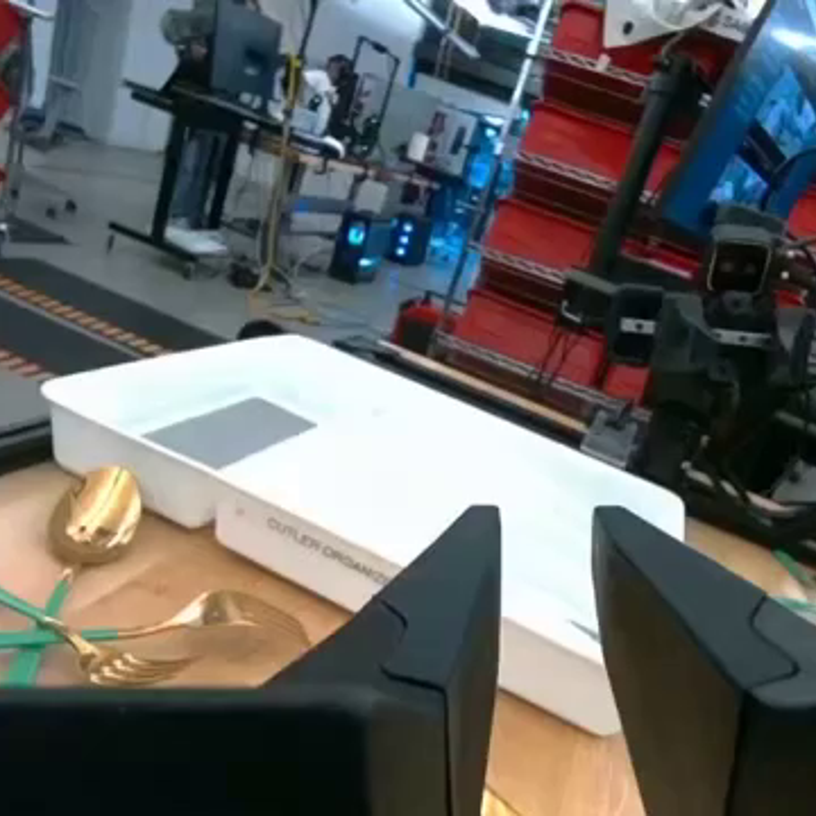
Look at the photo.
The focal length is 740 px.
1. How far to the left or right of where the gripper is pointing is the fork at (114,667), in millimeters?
171 mm left
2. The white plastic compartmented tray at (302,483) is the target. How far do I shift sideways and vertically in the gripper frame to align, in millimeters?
125 mm left and 139 mm down
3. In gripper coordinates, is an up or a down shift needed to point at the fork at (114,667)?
down
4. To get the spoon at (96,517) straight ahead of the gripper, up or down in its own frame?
down
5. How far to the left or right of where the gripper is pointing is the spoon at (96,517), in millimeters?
212 mm left
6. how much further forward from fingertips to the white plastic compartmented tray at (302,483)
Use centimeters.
31.4 cm
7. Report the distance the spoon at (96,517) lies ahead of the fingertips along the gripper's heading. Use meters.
0.239 m
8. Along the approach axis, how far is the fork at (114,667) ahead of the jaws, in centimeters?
16.0 cm
